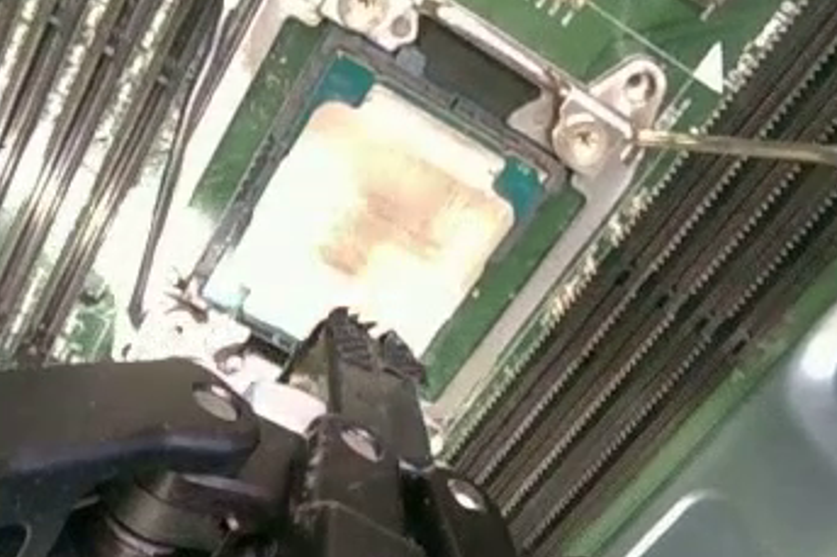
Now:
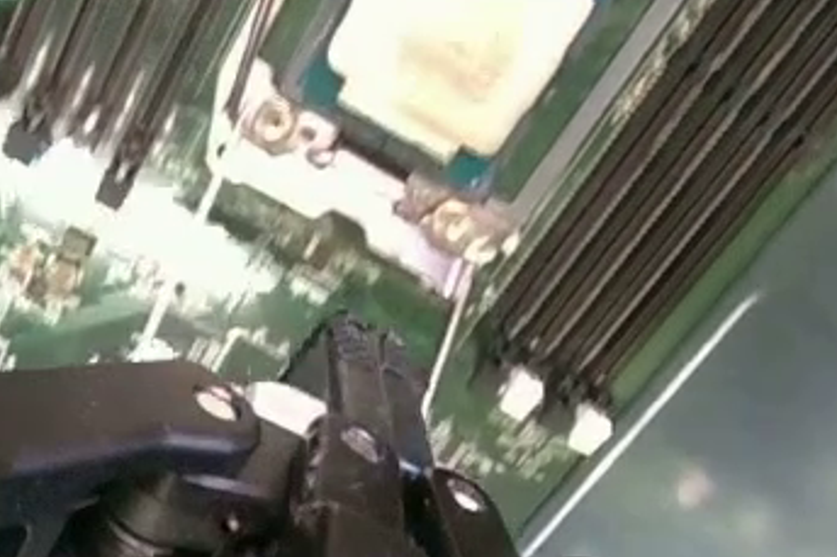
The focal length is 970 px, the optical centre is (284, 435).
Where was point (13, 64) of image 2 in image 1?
out of view
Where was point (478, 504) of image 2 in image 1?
on the gripper
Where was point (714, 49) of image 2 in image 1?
[647, 256]
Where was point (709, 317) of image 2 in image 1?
[649, 507]
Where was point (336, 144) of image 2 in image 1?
[247, 348]
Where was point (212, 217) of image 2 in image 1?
hidden
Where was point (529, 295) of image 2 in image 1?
hidden
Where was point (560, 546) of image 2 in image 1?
out of view
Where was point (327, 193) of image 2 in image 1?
hidden
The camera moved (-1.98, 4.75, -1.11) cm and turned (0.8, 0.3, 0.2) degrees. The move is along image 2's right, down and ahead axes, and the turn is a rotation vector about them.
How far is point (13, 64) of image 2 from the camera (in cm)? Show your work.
Same point in image 1: out of view, so can't triangulate
Estimated depth ≈ 19.7 cm
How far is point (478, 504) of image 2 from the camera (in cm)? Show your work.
Same point in image 1: it moves with the camera, so can't triangulate
Estimated depth ≈ 12.9 cm
